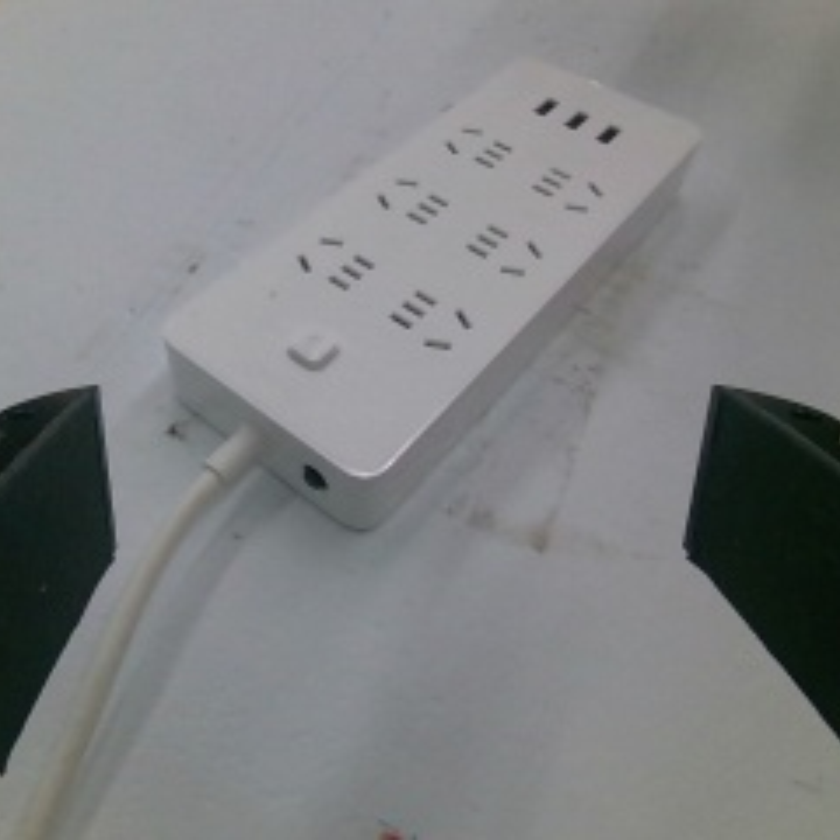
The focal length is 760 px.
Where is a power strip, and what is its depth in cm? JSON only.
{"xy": [355, 344], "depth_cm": 23.1}
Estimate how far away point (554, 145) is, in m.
0.29
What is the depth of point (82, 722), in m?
0.19
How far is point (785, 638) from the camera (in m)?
0.09
